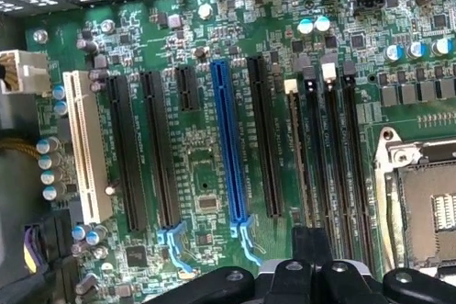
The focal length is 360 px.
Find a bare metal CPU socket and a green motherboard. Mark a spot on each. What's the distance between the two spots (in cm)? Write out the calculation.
Bare metal CPU socket: at (447, 196), depth ≈ 20.1 cm
Green motherboard: at (167, 42), depth ≈ 21.0 cm
Offset in the image plane ≈ 18.2 cm
Depth offset = 21.0 - 20.1 = 0.9 cm
Total distance = √(offset in the image plane² + depth offset²) = √(18.2² + 0.9²) = 18.2 cm
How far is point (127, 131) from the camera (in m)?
0.206
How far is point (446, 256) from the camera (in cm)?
20.1
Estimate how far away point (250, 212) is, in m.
0.210
